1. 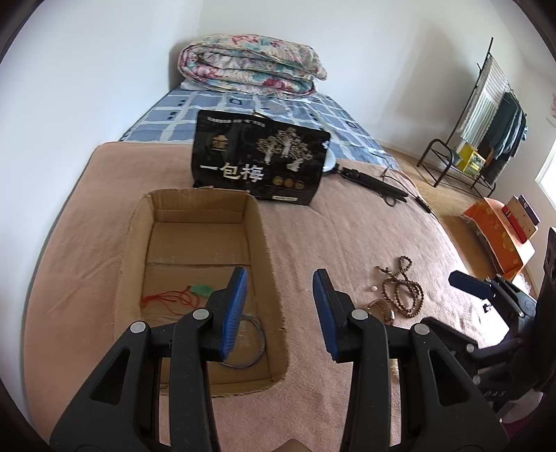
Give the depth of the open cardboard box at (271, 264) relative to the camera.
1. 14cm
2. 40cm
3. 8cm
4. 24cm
4
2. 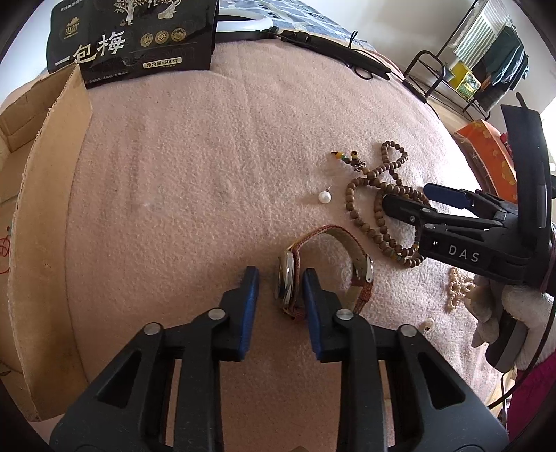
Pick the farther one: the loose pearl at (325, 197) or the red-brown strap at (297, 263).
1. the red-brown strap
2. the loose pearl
2
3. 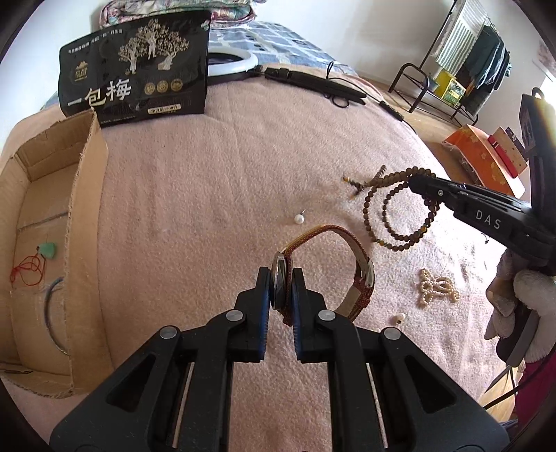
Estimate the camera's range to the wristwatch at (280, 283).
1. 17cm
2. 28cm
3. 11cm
3
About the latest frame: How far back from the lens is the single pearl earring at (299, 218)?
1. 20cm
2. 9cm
1
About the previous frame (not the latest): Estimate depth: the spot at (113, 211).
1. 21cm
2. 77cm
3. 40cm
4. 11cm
4
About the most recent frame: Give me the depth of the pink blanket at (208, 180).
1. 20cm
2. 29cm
1
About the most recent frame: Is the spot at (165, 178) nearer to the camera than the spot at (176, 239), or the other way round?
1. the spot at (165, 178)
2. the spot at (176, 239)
2
